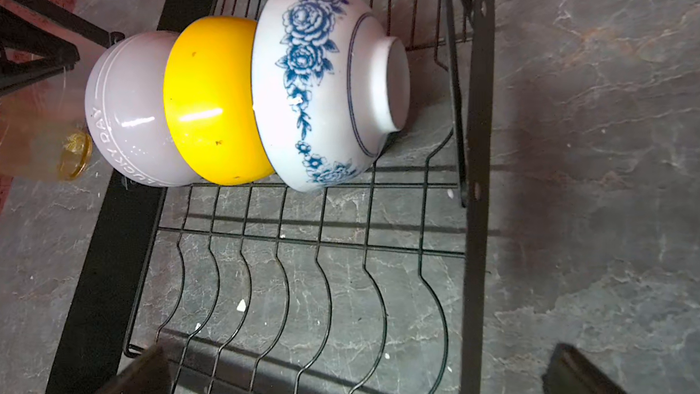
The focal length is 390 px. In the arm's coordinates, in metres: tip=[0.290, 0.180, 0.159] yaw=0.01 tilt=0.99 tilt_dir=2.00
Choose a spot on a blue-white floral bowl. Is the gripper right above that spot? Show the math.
Blue-white floral bowl: pixel (314, 84)
Going straight down, the gripper lands at: (487, 345)
Gap right in the image ≈ -0.040 m
Gap up in the image ≈ 0.107 m
Image right, in the arm's axes = (cos(yaw), sin(yaw)) = (cos(0.01), sin(0.01)) = (1.000, 0.010)
Image up, in the arm's axes = (-sin(yaw), cos(yaw)) = (-0.010, 1.000)
Move = gap right × image right + gap up × image up = -0.040 × (1.000, 0.010) + 0.107 × (-0.010, 1.000) = (-0.041, 0.107) m
Target = tip + move = (0.290, 0.180) + (-0.041, 0.107) = (0.249, 0.287) m
Distance to move = √((-0.041)² + 0.107²) = 0.115 m
Lined up (within 0.02 m)? 0.115 ≥ 0.02, so no
